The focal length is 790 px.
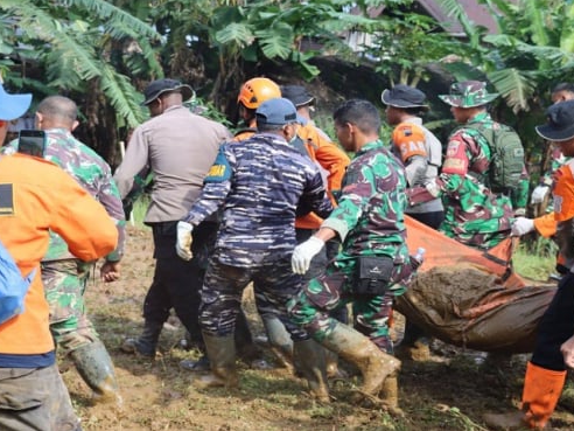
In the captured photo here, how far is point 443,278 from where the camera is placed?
16.6 ft

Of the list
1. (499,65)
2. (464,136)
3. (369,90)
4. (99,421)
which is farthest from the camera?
(369,90)

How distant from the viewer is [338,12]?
1210 cm

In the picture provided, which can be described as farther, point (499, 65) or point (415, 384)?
point (499, 65)

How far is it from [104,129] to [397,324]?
22.9 ft

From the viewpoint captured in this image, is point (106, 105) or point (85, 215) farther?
point (106, 105)

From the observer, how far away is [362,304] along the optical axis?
4800 mm

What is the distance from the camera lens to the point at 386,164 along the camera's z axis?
15.2 feet

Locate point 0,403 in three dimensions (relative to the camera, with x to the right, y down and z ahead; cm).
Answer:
(-99, 65, 278)

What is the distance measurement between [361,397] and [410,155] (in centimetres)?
202

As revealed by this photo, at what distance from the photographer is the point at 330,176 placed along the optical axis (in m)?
5.78

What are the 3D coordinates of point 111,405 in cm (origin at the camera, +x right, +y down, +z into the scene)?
(-105, 114, 477)

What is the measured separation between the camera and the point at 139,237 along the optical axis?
983cm

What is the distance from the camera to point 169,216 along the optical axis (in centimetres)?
555

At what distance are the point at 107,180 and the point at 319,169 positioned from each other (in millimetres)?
1318

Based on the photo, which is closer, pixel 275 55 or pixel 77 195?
pixel 77 195

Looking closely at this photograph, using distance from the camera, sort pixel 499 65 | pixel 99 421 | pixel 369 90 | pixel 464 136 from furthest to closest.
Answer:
pixel 369 90 → pixel 499 65 → pixel 464 136 → pixel 99 421

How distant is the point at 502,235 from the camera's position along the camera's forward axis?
590cm

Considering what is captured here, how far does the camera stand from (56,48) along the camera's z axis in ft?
34.7

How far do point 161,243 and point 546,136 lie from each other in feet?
8.95

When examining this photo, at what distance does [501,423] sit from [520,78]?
22.3 feet

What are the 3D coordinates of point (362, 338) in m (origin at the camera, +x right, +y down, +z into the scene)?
(0.44, 0.71, 4.60)

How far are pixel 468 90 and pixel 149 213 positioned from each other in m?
2.51
